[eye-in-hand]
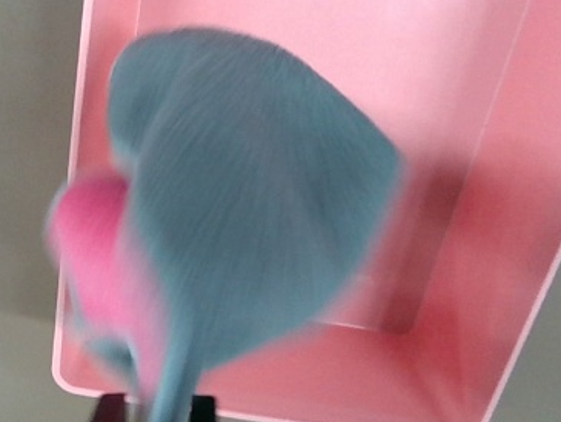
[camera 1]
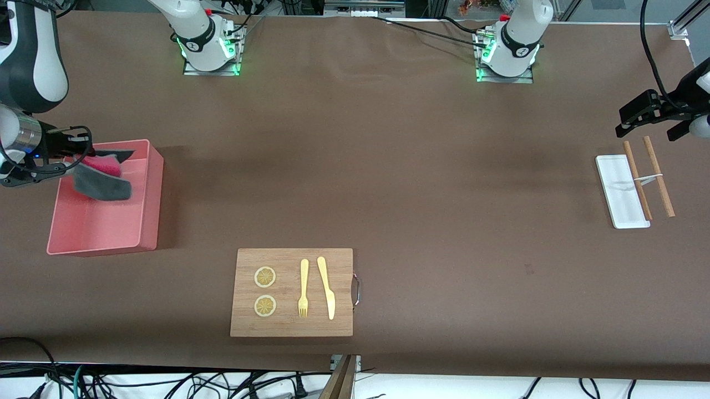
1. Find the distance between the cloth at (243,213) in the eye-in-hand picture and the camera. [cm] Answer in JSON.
{"answer_cm": 15.2}
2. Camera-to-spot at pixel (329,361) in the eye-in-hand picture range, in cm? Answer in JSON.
{"answer_cm": 39.5}
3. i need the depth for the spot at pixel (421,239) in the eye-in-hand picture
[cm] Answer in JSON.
{"answer_cm": 41.3}
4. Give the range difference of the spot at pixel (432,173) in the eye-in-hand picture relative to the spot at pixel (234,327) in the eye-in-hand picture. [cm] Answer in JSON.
{"answer_cm": 25.2}
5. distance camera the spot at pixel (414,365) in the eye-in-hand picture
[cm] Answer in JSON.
{"answer_cm": 41.3}
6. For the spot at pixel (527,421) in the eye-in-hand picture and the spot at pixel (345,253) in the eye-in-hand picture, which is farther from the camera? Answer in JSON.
{"answer": "spot at pixel (527,421) in the eye-in-hand picture"}
